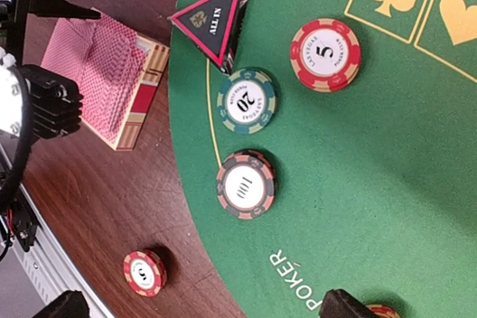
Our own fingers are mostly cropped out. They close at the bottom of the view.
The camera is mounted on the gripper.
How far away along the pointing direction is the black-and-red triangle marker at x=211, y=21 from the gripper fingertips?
15 centimetres.
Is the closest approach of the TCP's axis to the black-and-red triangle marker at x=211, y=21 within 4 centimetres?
No.
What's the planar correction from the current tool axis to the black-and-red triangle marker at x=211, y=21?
Right by 1 centimetre, up by 9 centimetres.
